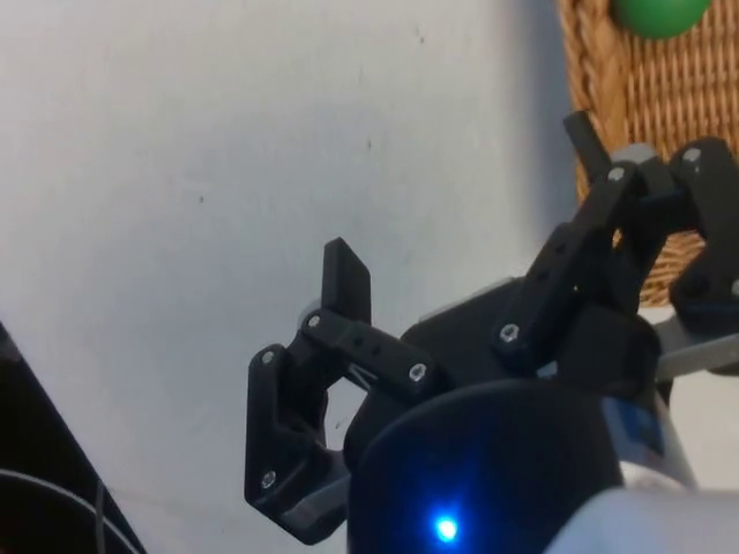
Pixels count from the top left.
Q: Give the depth of the surface at <666, 55> relative to the camera. [cm]
A: 36.1
Q: For the surface at <552, 77> and the surface at <717, 420>, whose distance to the camera is larger?
A: surface at <717, 420>
Q: Is the surface at <219, 361> set back farther from the camera than the surface at <483, 159>?
A: Yes
Q: Say the depth of the surface at <194, 349>. [cm]
A: 52.7
